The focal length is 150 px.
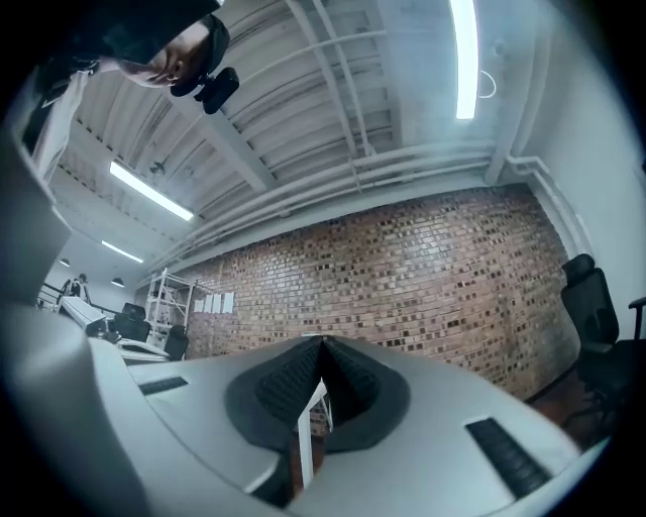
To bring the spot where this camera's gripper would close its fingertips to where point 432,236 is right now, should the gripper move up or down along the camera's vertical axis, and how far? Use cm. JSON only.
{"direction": "up", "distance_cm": 26.6}

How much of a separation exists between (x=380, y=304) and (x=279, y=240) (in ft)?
4.728

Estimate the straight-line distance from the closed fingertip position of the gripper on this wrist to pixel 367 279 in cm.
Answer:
133.0

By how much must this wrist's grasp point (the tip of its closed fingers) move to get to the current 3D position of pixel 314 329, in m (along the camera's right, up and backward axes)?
(-0.074, -0.618, -1.250)

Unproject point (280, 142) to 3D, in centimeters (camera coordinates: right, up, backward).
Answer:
(-46.6, 126.1, -137.8)

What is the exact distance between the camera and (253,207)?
6.436ft

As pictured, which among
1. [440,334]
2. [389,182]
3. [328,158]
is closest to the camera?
[440,334]

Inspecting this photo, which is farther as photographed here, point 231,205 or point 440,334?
point 231,205

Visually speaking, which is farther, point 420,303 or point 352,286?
point 352,286

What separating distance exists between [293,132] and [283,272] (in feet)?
5.063

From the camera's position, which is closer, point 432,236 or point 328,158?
point 432,236

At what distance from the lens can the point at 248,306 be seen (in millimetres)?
1729

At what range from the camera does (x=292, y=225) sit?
196.3 centimetres

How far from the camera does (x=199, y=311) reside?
2068mm

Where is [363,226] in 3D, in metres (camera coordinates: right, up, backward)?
(0.440, 0.348, -1.582)

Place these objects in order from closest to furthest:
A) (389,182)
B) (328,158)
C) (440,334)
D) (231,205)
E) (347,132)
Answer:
(440,334) < (347,132) < (389,182) < (328,158) < (231,205)

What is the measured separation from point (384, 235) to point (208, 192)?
2445 millimetres

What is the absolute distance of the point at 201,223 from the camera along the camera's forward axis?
2.374m

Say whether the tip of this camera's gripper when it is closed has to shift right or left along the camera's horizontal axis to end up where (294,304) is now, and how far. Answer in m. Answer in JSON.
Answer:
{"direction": "left", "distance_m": 0.293}

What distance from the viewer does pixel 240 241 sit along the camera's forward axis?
226.8 cm

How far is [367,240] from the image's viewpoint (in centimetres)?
150.3

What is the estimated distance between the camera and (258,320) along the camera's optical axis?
5.256 feet

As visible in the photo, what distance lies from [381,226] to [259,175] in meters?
1.435

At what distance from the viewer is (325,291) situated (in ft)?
4.811

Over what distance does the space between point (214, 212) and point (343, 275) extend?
93.76 inches

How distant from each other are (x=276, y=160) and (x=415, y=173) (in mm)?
1581

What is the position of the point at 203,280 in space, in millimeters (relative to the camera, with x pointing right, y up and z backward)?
(-2179, -388, -2330)
